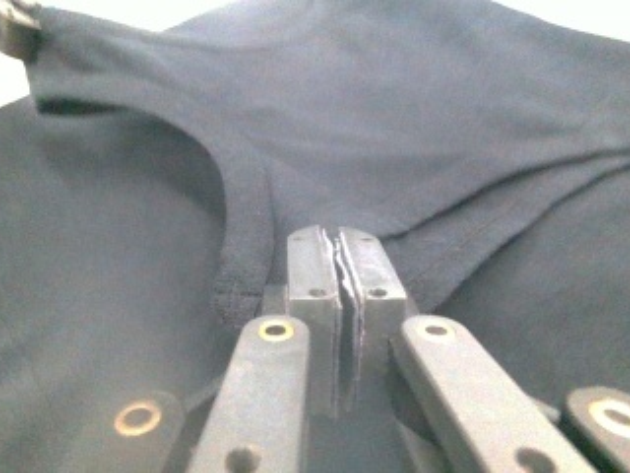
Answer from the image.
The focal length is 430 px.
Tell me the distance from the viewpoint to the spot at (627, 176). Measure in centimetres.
approx. 19.1 centimetres
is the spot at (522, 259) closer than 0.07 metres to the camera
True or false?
false
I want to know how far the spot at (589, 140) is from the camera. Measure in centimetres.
approx. 20.1 centimetres
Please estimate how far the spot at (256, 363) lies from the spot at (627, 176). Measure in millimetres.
approx. 197 millimetres
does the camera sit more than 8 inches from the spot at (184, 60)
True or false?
true
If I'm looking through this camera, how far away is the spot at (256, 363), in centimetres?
approx. 6.2 centimetres
